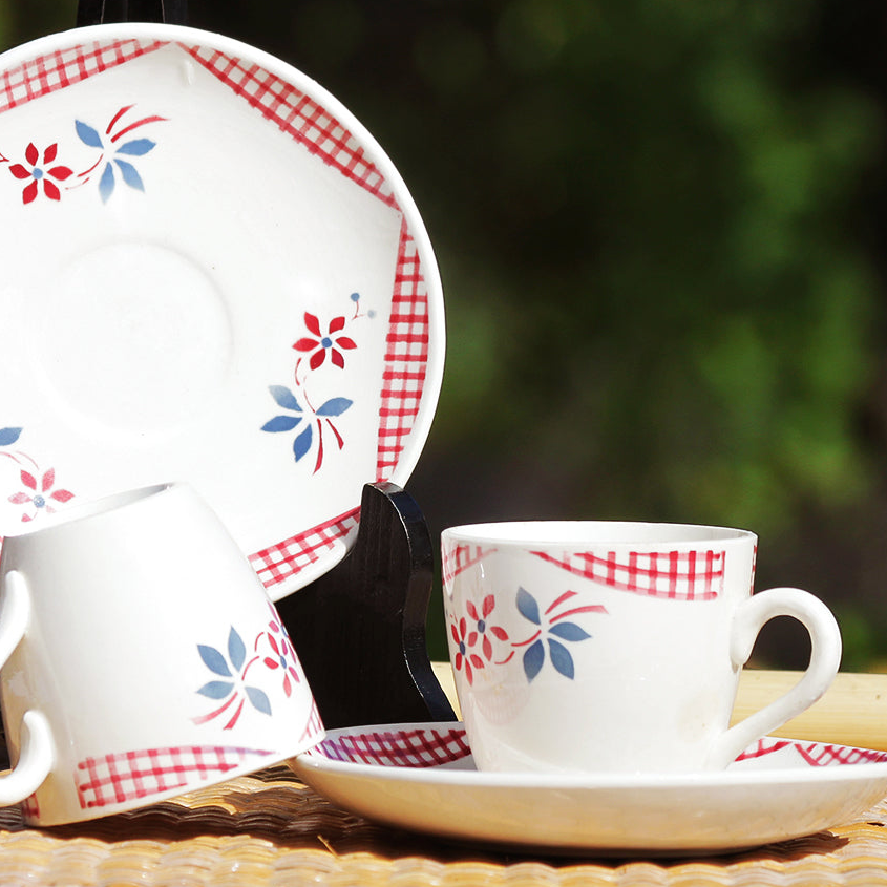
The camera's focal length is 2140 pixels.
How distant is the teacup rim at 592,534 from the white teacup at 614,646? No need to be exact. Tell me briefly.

Close to 6 cm.

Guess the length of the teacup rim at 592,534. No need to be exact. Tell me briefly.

That's around 8 cm.

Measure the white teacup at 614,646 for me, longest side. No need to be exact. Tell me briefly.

9 cm or so.

